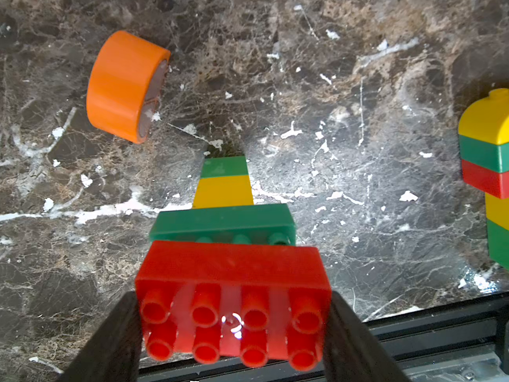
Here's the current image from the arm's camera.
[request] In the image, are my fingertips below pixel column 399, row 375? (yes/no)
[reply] No
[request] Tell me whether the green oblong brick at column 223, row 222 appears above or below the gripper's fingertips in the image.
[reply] Above
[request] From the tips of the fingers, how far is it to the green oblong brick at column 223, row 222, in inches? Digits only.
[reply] 1.2
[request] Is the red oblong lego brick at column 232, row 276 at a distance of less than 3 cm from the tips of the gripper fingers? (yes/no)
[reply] Yes
